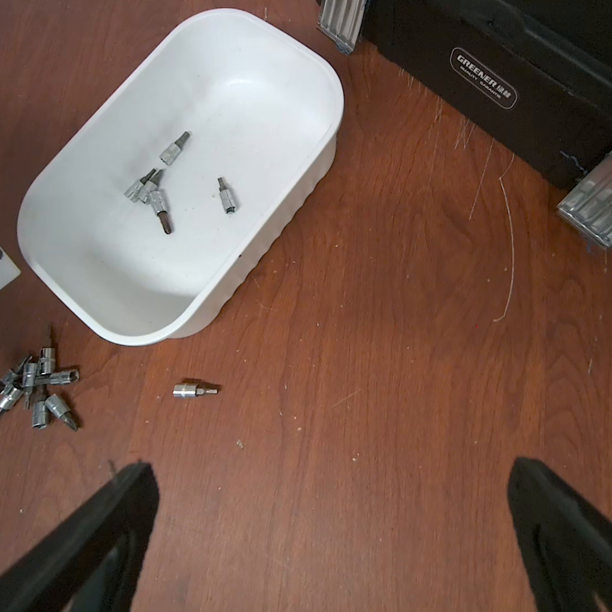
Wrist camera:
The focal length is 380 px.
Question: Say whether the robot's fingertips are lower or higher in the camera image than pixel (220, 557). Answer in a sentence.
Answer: The robot's fingertips are higher in the camera image.

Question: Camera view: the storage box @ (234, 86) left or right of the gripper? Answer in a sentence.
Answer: With respect to the fingers, the storage box is located on the left.

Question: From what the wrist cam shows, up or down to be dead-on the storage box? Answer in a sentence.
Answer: From the wrist cam's viewpoint, getting the tool on the storage box means going up.

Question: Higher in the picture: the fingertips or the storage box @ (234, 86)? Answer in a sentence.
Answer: The storage box @ (234, 86) is higher in the picture.

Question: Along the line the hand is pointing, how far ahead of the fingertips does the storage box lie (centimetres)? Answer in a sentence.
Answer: The gripper's remaining advance to be level with the storage box is 33 cm.

